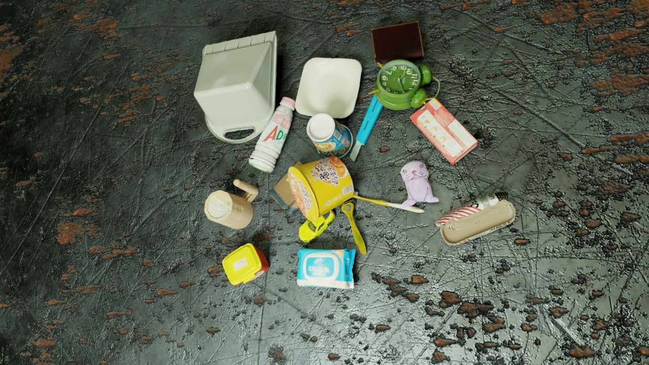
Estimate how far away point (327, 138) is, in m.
1.073
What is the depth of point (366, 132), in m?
1.136
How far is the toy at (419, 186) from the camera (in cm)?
106.1
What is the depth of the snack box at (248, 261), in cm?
112.6
